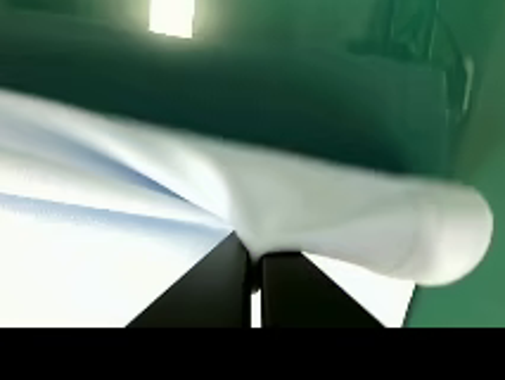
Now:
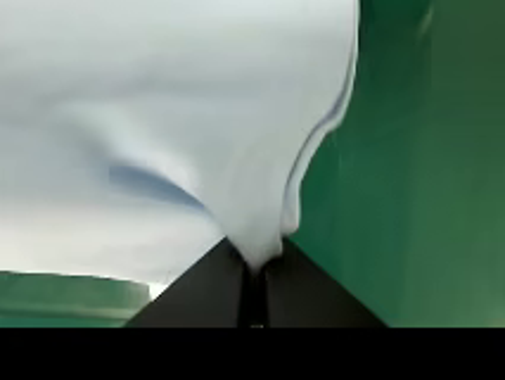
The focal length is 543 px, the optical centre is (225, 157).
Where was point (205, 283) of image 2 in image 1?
on the gripper
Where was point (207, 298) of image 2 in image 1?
on the gripper
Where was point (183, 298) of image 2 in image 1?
on the gripper
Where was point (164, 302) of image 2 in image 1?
on the gripper
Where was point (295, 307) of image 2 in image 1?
on the gripper
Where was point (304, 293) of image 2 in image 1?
on the gripper
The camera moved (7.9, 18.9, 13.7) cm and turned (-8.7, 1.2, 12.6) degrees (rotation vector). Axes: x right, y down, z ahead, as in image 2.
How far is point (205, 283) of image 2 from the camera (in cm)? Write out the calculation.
Match in image 1: it moves with the camera, so can't triangulate
Estimated depth ≈ 12.2 cm
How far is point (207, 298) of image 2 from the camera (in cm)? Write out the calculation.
Match in image 1: it moves with the camera, so can't triangulate
Estimated depth ≈ 11.6 cm
